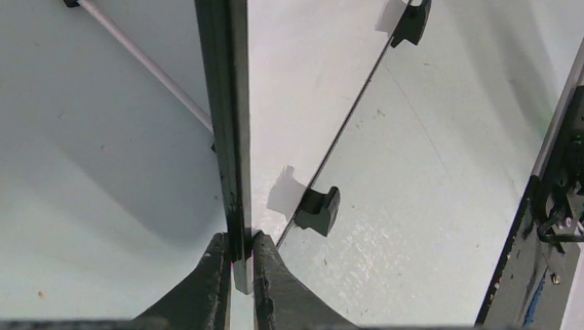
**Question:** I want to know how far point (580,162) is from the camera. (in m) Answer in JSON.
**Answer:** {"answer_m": 0.48}

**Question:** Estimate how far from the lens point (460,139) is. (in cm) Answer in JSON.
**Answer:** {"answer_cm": 37}

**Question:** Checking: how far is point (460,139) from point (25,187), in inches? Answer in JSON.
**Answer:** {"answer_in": 13}

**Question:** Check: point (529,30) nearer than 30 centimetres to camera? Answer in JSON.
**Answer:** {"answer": false}

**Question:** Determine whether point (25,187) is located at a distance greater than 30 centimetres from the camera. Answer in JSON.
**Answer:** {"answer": false}

